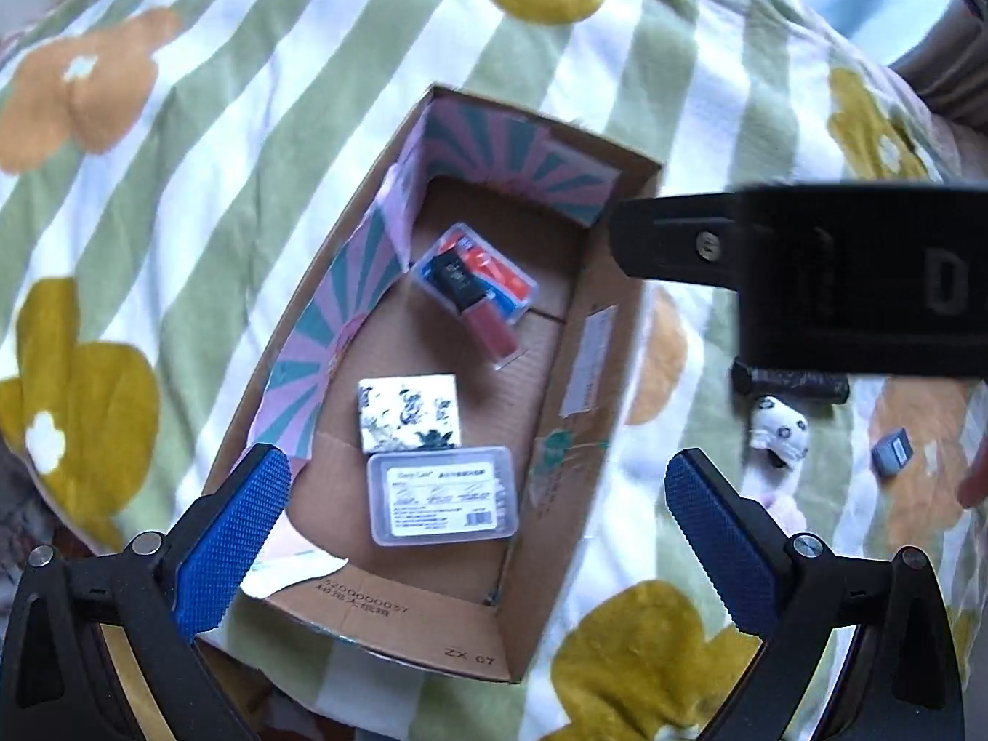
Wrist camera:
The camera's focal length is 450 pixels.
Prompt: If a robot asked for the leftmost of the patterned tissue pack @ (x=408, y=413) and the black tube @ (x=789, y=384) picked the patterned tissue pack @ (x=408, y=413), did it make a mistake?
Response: no

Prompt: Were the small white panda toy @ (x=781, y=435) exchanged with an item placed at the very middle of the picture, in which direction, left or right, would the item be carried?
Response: right

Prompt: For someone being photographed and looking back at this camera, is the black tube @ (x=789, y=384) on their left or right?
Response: left

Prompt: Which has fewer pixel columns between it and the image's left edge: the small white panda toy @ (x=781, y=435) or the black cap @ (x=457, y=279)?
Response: the black cap

